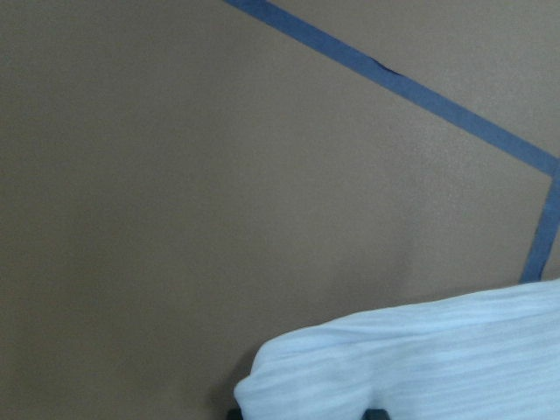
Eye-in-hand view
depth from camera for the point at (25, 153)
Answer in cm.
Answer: It's roughly 15.5 cm from the lens.
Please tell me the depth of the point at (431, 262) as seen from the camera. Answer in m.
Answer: Estimated at 0.172 m.
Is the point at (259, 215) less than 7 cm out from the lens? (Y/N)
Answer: N.
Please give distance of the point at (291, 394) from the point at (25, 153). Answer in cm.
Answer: Somewhere around 13.7 cm.
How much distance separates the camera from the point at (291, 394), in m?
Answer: Depth: 0.155 m.
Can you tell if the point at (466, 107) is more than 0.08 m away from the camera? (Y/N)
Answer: Y.
